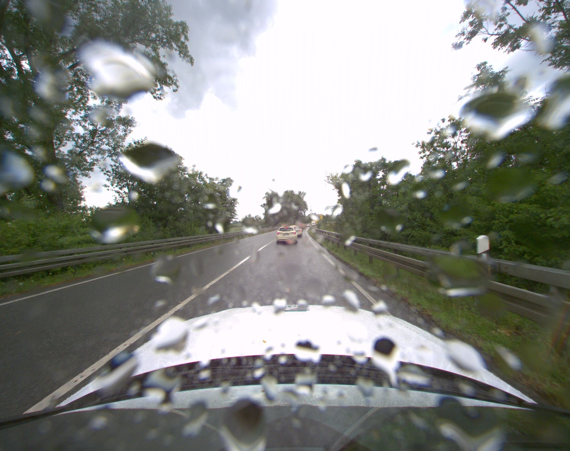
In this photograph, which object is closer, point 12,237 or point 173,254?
point 12,237

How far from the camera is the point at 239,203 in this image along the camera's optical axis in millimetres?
29052

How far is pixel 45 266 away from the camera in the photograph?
20.0ft

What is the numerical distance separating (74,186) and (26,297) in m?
13.7

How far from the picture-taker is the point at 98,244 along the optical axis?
8.80 meters

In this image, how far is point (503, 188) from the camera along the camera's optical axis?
15.9 ft

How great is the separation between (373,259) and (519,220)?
423 centimetres

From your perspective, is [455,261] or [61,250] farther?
[61,250]

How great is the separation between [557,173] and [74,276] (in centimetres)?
1386

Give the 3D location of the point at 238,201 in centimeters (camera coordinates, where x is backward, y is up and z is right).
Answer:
(-2996, 312, -717)

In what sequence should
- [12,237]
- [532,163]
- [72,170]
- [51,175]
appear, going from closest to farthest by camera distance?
[12,237], [532,163], [51,175], [72,170]

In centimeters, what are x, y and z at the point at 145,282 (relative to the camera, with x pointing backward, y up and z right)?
(-600, -161, -405)

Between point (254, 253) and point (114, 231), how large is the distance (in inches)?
320

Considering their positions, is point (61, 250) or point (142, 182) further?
point (142, 182)

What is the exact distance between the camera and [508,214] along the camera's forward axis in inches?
176

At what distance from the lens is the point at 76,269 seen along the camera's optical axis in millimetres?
8199

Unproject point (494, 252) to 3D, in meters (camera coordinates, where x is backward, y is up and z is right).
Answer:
(-4.67, -0.61, 4.50)

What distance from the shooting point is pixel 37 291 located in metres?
5.35

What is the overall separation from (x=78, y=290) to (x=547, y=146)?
12.3m

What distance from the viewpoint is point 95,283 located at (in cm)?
607

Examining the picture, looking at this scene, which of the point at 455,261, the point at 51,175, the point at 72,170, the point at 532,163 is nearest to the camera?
the point at 455,261

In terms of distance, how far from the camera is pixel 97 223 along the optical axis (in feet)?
42.2

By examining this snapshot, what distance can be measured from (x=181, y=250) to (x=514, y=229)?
51.6ft
